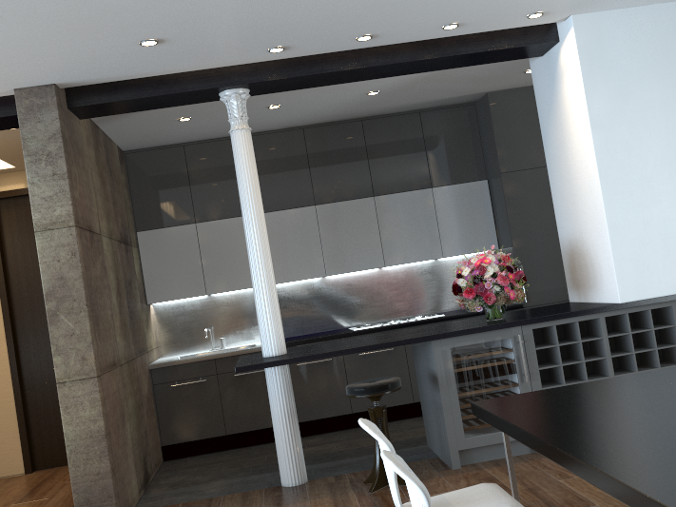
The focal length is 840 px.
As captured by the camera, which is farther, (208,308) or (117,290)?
(208,308)

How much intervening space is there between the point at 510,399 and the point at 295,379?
13.8 feet

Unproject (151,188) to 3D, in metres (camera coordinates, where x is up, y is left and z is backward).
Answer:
(0.64, 1.84, -8.31)

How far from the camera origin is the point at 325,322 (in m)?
8.76

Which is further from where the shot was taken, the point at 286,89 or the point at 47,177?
the point at 286,89

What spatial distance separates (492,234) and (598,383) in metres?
4.70

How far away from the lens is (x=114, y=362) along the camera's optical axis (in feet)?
20.3

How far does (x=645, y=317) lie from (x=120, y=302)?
4.04 m

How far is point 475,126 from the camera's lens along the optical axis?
862 cm

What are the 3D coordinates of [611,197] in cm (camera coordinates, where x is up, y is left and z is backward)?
(39, -192, -593)

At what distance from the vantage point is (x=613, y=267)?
19.4 ft

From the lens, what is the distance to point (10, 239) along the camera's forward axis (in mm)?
8490

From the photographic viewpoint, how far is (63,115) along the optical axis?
5735 millimetres

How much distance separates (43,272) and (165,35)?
5.85ft

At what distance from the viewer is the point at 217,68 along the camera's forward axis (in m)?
6.02

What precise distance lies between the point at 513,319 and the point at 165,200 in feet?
12.7

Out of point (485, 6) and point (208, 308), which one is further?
point (208, 308)

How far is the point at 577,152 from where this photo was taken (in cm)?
623

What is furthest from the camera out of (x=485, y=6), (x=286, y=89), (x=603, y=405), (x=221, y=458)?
(x=221, y=458)

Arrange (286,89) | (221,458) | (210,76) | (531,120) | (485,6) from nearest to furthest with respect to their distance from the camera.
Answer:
(485,6) < (210,76) < (286,89) < (221,458) < (531,120)

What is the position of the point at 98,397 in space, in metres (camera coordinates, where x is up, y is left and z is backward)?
(-0.95, 1.58, -5.55)

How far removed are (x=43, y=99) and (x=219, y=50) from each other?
4.05ft

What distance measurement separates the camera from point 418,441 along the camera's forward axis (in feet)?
22.6
